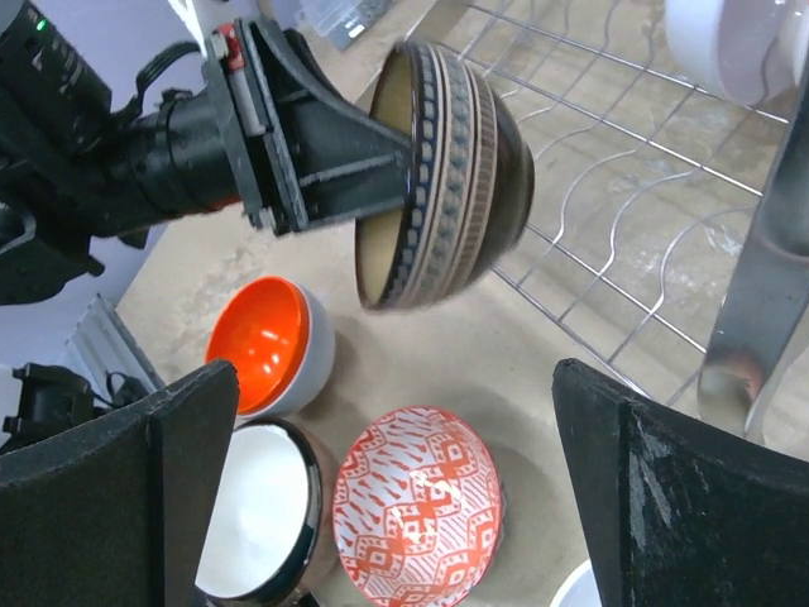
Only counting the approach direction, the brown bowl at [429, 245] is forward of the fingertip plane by 57 millimeters.
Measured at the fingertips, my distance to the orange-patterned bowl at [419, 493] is 237 millimeters.
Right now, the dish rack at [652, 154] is 310 millimeters from the gripper tips.
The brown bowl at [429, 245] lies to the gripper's right.
